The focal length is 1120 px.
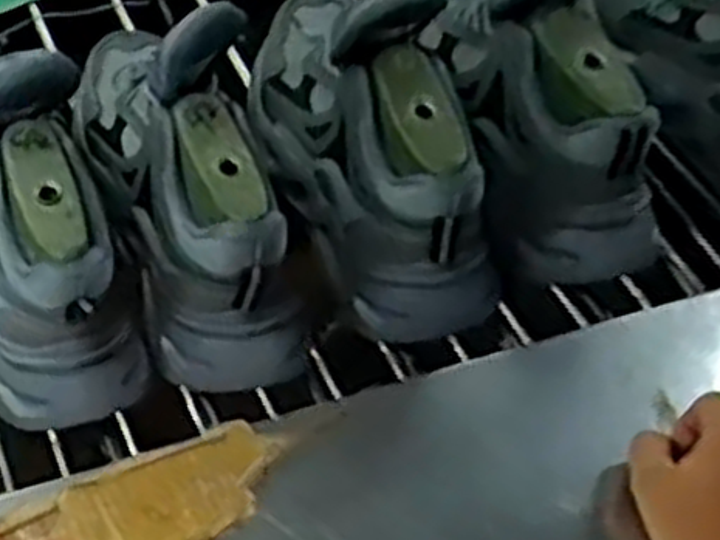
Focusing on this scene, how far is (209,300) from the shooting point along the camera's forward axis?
0.694 metres

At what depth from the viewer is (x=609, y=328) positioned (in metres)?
0.787

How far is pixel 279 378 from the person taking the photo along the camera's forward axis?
2.427 ft

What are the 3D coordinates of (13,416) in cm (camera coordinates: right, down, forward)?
(-21.8, 9.3, 68.6)

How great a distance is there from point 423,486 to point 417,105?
235 mm

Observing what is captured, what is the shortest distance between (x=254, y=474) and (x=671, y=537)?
0.731 feet

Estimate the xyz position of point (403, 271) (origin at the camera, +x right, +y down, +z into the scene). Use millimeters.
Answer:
(25, 2, 766)

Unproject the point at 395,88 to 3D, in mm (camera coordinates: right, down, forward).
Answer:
(18, -113, 754)

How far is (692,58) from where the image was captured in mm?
975

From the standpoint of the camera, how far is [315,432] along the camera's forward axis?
0.686 metres

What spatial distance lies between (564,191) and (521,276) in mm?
75

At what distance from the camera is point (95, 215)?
2.197 ft

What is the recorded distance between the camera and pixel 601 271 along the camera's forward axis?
0.839 m

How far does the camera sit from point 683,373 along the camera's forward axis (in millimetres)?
786

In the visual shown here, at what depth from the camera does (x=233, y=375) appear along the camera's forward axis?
723 millimetres
